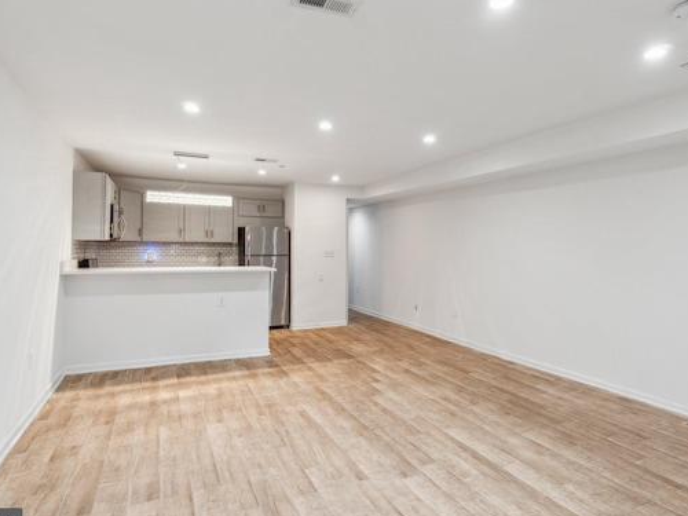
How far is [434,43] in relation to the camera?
91.1 inches

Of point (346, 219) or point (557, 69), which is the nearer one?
point (557, 69)

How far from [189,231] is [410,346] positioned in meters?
4.28

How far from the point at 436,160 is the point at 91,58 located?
392cm

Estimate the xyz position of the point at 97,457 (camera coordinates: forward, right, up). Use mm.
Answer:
(2848, -1610, -1304)

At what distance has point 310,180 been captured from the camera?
23.0ft

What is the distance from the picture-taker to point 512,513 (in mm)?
2158

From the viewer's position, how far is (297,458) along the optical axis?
9.14ft

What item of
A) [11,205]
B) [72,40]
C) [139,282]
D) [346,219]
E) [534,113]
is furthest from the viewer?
[346,219]

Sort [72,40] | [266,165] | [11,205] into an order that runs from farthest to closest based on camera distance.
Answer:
1. [266,165]
2. [11,205]
3. [72,40]

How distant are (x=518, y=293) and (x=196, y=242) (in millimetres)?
5516

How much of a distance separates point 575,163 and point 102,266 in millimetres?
6962

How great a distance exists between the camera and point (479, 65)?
2569 millimetres

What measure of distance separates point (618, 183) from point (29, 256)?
515 cm

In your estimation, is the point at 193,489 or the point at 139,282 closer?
the point at 193,489

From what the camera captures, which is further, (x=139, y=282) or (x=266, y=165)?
(x=266, y=165)

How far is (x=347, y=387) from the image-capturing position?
4.17 metres

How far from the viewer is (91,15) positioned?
7.03 ft

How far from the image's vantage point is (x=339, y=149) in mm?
4801

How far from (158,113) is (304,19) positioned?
207 cm

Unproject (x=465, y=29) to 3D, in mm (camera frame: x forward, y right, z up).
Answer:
(2148, 660, 1233)

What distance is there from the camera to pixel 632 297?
3740 mm

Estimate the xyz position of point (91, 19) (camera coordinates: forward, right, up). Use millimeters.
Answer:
(2184, -1305, 1240)
